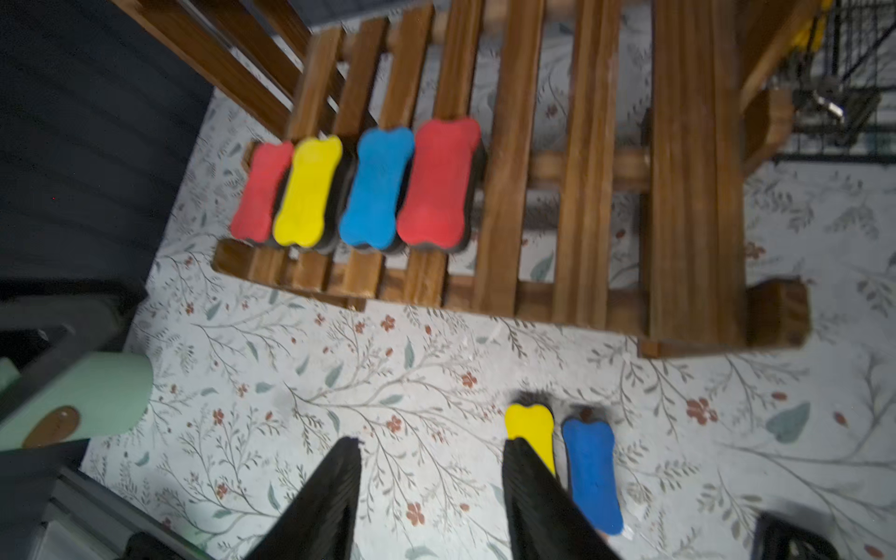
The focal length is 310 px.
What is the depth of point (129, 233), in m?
0.527
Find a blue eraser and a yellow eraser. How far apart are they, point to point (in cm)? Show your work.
Blue eraser: pixel (384, 148), depth ≈ 19.2 cm
Yellow eraser: pixel (300, 218), depth ≈ 20.2 cm
Offset in the image plane ≈ 6.7 cm
Depth offset = 20.2 − 19.2 = 1.0 cm
Straight-line distance = √(offset in the image plane² + depth offset²) = √(6.7² + 1.0²) = 6.8 cm
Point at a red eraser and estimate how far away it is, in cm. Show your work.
Pixel: (272, 156)
Edge pixels: (247, 240), (274, 144)
Apparent size = √((274 − 247)² + (240 − 144)²) = 100 px
Physical size ≈ 6.7 cm
Distance from the camera = focal length × physical size ÷ apparent size = 310 × 6.7 ÷ 100 = 20.8 cm
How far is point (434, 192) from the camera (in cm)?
17.1
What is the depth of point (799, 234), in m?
0.248
